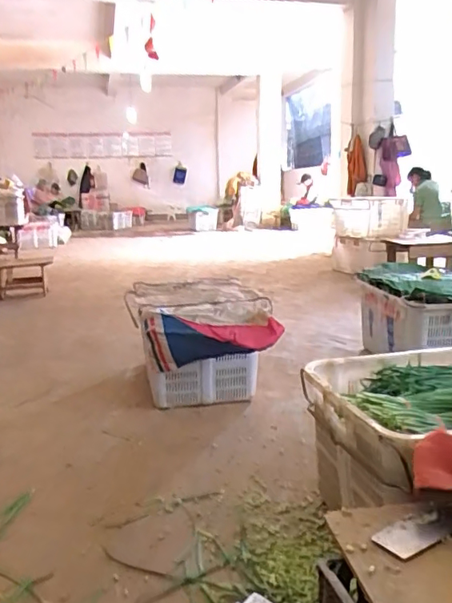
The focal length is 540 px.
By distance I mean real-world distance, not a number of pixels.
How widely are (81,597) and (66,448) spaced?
2.380ft

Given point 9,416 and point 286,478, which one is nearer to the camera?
point 286,478

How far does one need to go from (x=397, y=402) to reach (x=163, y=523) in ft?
2.195

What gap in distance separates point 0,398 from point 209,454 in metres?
1.030

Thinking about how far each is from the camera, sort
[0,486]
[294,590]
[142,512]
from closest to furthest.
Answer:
1. [294,590]
2. [142,512]
3. [0,486]

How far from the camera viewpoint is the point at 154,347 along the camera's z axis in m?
1.971

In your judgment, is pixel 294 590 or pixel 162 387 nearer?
pixel 294 590

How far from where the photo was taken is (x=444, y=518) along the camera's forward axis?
87.7 centimetres

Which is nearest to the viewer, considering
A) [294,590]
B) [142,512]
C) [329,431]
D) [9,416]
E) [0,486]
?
[294,590]

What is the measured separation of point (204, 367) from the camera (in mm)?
2010

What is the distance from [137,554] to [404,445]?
68.1 cm

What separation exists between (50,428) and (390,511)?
142.6 cm

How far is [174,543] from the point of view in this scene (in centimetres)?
130.3

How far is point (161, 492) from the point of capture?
1.495 m

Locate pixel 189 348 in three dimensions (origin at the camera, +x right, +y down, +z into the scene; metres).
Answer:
(-0.135, 0.174, 1.975)

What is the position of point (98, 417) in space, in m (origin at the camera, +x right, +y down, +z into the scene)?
(-0.481, 0.436, 2.024)

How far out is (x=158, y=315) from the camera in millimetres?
1938

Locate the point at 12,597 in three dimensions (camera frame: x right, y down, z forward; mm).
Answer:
(-447, 620, 1138)

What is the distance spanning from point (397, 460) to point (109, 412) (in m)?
1.281

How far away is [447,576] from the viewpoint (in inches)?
29.73

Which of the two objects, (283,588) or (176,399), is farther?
(176,399)

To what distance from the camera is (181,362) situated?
200.9cm

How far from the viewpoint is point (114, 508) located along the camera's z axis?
1.443 metres
